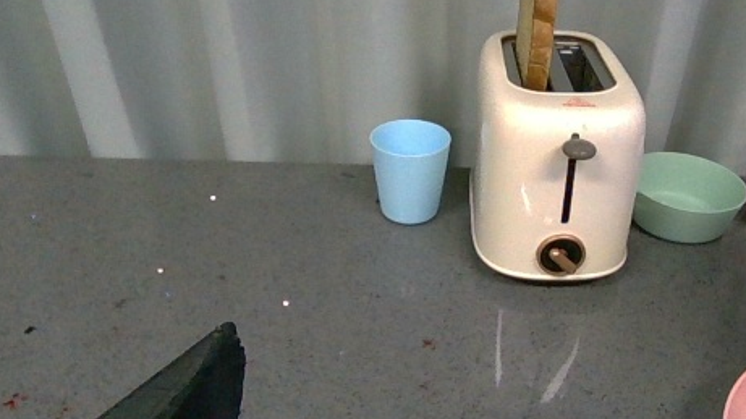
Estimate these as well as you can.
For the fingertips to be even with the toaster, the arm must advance three hundred sixty-one millimetres.
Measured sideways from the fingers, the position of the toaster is seventy-three millimetres to the right.
